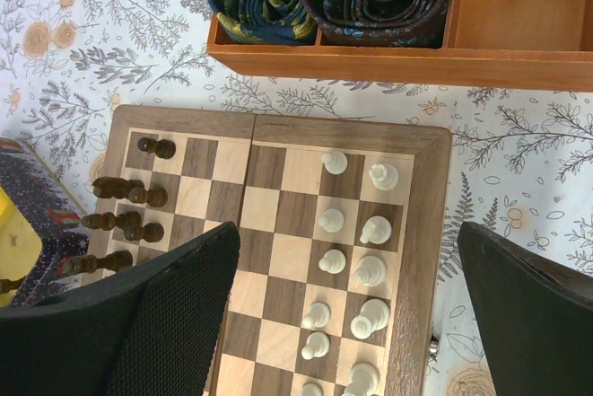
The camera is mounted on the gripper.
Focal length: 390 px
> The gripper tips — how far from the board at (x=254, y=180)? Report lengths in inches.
6.1 in.
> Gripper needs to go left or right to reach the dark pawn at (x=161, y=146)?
My answer: left.
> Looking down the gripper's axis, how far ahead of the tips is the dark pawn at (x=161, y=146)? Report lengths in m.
About 0.137 m.
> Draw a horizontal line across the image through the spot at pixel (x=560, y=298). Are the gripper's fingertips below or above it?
The gripper's fingertips appear above the spot at pixel (x=560, y=298) in the image.
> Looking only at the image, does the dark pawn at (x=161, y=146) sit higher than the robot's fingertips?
Yes.
